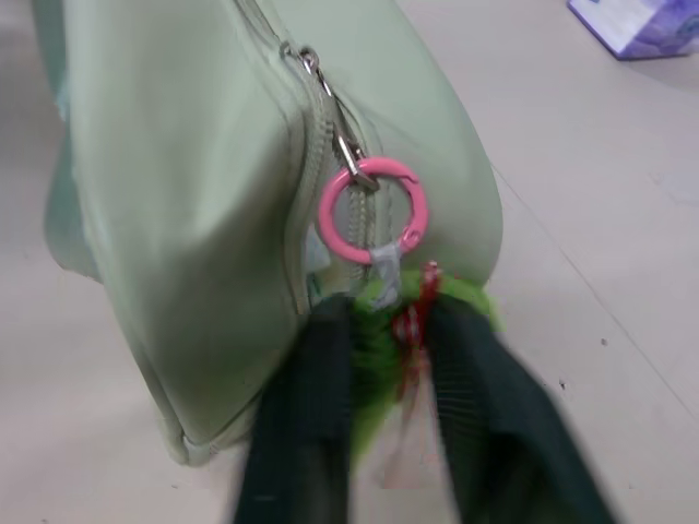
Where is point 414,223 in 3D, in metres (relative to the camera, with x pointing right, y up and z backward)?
(0.015, 0.008, -0.092)

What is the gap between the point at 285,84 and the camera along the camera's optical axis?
0.086 meters

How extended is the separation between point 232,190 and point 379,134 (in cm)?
4.3

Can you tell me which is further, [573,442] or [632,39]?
[632,39]

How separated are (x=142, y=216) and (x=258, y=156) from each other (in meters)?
0.023

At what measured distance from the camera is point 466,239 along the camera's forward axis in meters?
0.107

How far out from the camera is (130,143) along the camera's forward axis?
7.7cm

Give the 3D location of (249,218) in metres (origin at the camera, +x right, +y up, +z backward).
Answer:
(-0.018, 0.008, -0.083)

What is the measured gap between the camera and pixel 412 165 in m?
0.109

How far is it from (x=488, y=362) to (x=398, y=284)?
0.088ft

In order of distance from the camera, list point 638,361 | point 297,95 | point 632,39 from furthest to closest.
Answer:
point 632,39 → point 638,361 → point 297,95

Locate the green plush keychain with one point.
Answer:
(378, 348)

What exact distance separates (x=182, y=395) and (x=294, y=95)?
0.208 ft

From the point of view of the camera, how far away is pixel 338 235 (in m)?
0.090

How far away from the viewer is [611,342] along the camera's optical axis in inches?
10.03

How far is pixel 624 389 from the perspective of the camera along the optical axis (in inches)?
9.48

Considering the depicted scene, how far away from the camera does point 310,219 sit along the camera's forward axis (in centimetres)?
9.2

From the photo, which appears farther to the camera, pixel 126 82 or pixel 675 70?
pixel 675 70
